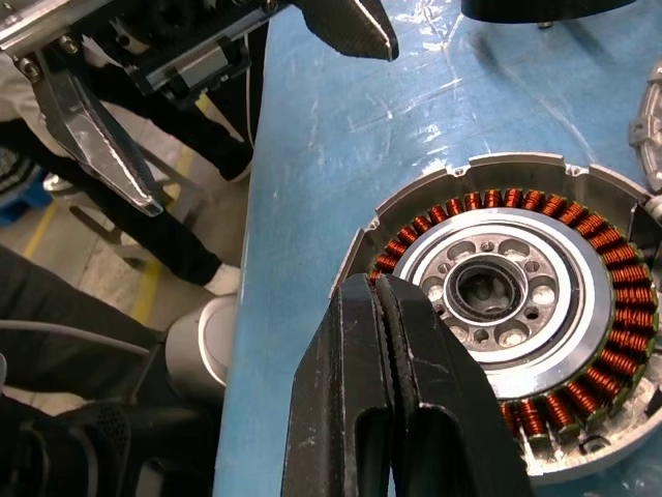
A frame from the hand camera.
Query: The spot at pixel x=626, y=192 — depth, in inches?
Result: The estimated depth of the spot at pixel x=626, y=192 from the camera is 4.4 in.
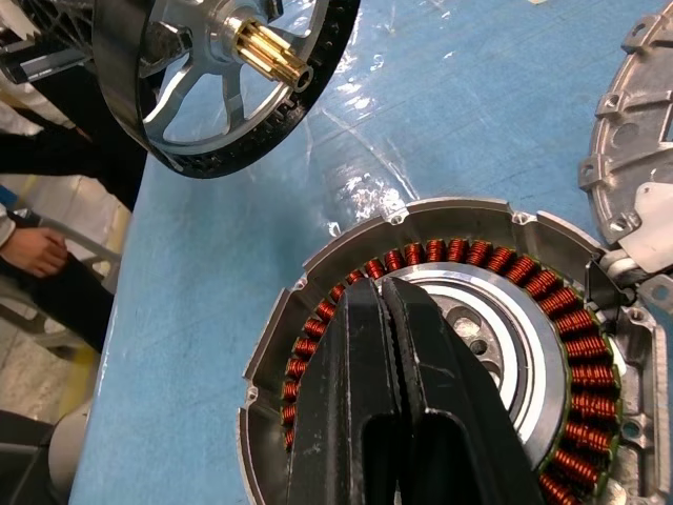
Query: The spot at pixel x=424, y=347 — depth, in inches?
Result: The estimated depth of the spot at pixel x=424, y=347 from the camera is 2.5 in.
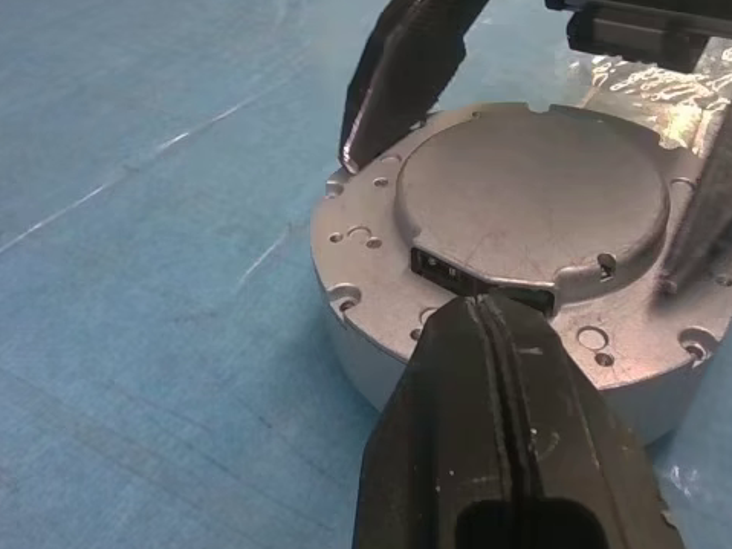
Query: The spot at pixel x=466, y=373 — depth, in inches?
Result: The estimated depth of the spot at pixel x=466, y=373 from the camera is 2.9 in.
